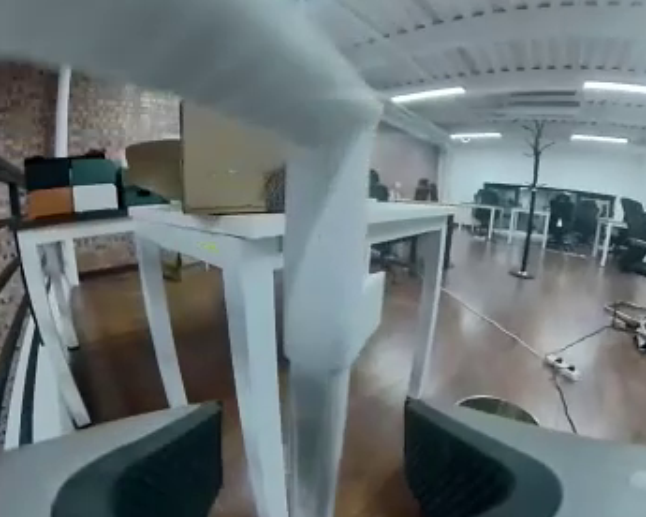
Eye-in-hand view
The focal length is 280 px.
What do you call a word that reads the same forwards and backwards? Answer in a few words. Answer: A palindrome
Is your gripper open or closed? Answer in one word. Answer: Open
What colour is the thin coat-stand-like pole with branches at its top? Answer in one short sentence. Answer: It is black.
How much depth separates the spot at (x=143, y=238) from the floor at (x=530, y=364) (meters)? No need to be exact. Answer: 0.6 m
Please tell me the depth of the white table leg at (x=253, y=401) as seen from the camera. I need it in meters. No need to be exact. Answer: 0.4 m
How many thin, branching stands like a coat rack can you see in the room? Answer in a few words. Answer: Just one
